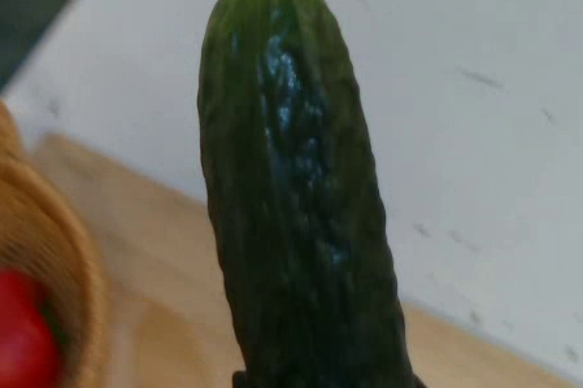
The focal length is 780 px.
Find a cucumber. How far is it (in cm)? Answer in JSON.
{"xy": [295, 206], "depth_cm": 13.8}
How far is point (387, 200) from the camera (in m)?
0.49
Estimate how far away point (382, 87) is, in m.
0.53
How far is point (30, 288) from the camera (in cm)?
43.1
